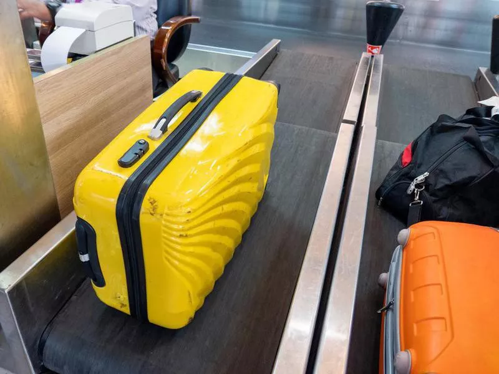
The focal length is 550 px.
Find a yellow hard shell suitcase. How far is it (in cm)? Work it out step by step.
Pixel: (176, 196)
Endpoints: (115, 306), (240, 76)
Span in the image = sqrt((240 - 115)**2 + (306 - 76)**2) = 262 px
Actual span ~ 64.3 cm
Depth = focal length * actual span / span in the image = 550 * 64.3 / 262 = 135.0 cm
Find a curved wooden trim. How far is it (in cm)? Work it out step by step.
Pixel: (164, 42)
Endpoints: (158, 73), (178, 15)
Span in the image = sqrt((178 - 158)**2 + (73 - 15)**2) = 61 px
Actual span ~ 28.4 cm
Depth = focal length * actual span / span in the image = 550 * 28.4 / 61 = 256.1 cm
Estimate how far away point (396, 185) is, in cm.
176.4
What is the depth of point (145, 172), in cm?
129.1
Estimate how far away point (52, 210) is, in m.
1.494
